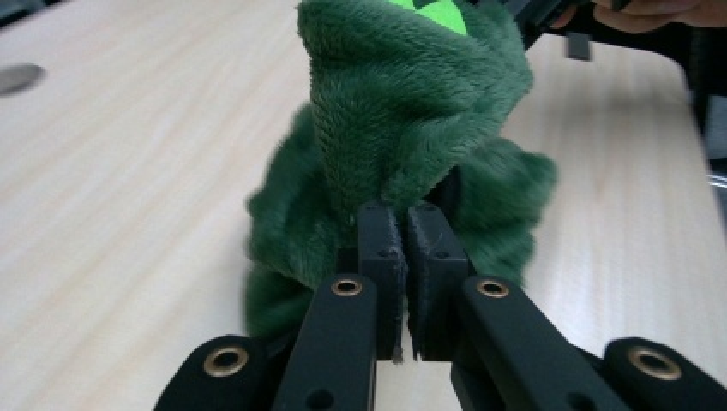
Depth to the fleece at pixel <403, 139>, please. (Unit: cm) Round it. 10 cm
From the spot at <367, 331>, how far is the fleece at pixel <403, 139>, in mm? 60 mm
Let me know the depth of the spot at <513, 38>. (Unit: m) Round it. 0.11 m
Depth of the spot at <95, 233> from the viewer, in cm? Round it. 21 cm
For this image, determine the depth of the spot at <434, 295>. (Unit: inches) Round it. 3 in
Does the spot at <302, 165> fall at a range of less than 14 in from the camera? yep
